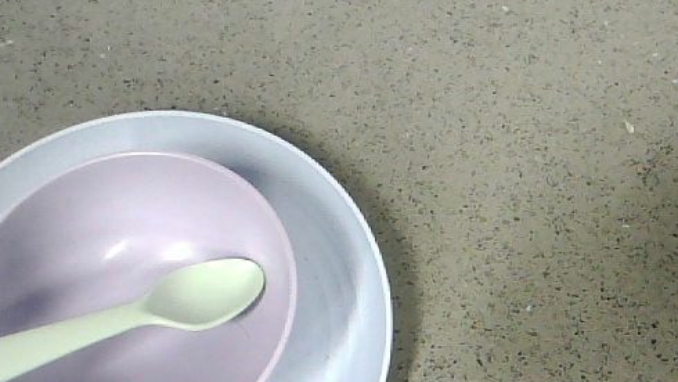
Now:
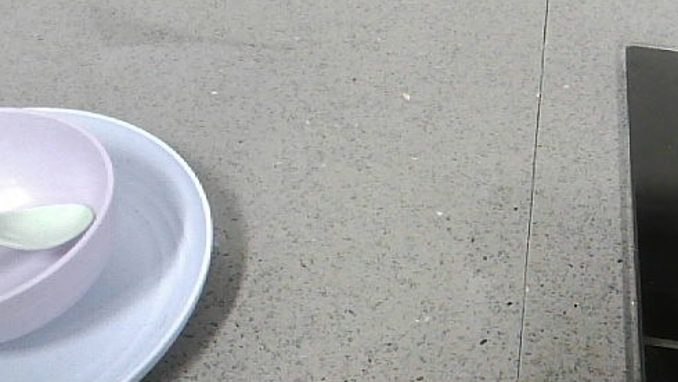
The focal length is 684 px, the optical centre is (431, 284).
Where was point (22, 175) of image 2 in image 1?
[191, 212]
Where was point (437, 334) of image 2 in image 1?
out of view
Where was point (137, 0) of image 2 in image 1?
out of view
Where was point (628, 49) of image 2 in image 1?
out of view
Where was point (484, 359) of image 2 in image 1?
out of view
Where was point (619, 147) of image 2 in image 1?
out of view
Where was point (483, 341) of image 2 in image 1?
out of view
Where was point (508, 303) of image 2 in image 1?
out of view
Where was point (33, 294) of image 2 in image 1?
out of view
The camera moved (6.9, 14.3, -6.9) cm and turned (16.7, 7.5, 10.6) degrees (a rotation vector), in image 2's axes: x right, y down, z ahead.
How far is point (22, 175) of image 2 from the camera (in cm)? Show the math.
Match in image 1: (191, 212)
Lens distortion: small
Without the rotation = (191, 212) rotated by (-16.7, -7.5, -10.6) degrees = (87, 472)
Parallax in y = 472 − 175 = 297 px
Pixels from centre = 472 − 284 = 188 px
Depth = (focal length × move down − pixels from centre × move ahead) ÷ parallax = (684 × 14.3 − 188 × (-6.9)) ÷ 297 = (9781.2 − (-1297.2)) ÷ 297 = 11078.4 ÷ 297 = 37.3 cm
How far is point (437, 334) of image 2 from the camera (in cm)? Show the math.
Match in image 1: out of view, so can't triangulate
Depth ≈ 35.5 cm
